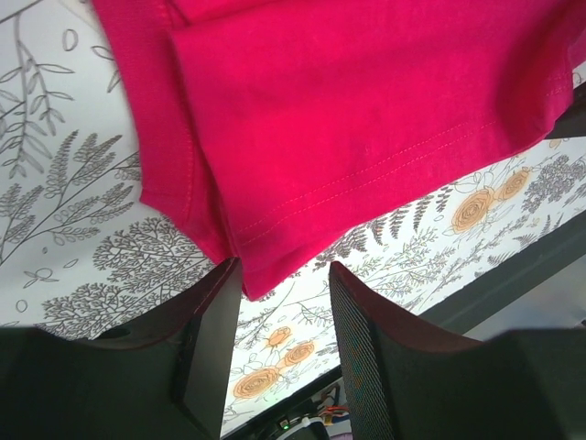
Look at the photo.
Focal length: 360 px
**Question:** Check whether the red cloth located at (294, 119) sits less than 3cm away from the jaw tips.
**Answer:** no

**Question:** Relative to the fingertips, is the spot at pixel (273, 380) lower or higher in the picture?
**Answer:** lower

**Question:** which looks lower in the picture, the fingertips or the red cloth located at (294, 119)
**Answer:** the fingertips

